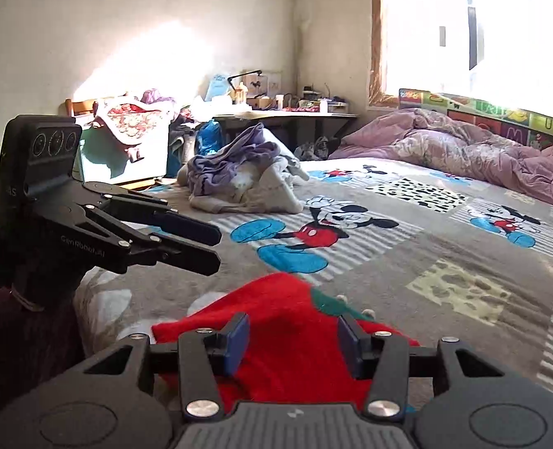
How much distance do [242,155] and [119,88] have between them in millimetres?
1354

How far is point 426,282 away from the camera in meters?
0.420

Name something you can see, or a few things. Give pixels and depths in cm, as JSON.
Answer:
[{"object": "cluttered desk", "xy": [281, 112], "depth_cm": 166.0}]

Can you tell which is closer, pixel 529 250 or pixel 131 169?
pixel 529 250

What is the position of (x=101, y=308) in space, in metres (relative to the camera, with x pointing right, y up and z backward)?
(-0.239, -0.108, -0.359)

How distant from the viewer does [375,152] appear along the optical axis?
156.9cm

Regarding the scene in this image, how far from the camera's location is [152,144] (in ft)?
4.487

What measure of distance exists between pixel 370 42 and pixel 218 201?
1872 millimetres

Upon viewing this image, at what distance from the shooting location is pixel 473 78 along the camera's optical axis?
4.736 ft

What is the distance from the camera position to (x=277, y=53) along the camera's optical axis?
2.239m

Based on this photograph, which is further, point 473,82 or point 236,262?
point 473,82

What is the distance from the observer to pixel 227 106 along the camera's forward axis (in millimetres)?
1813

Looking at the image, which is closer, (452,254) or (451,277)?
(451,277)

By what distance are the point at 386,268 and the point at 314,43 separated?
2.330 metres

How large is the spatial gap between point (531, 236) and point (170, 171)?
5.045ft

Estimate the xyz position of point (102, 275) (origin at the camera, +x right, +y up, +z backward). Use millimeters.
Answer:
(-275, -75, -427)

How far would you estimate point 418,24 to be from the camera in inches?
62.53

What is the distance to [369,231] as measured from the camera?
1.914 feet
